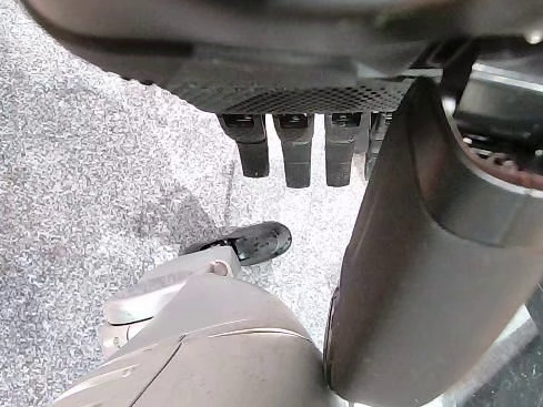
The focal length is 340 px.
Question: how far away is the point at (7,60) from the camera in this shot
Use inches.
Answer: 23.1 in or so.

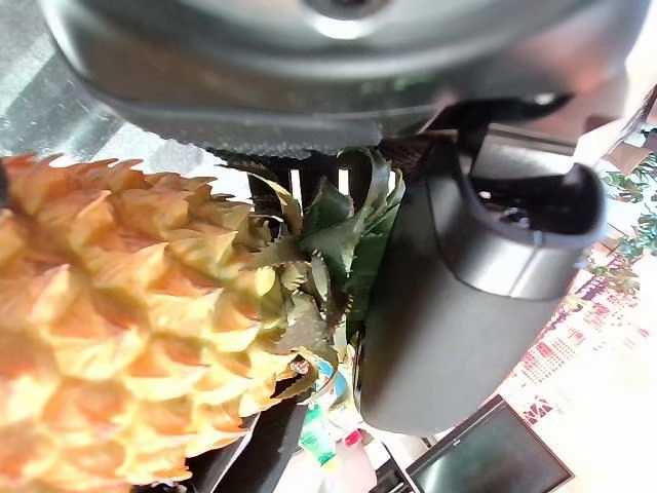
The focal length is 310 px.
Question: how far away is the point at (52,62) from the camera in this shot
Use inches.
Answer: 7.8 in or so.

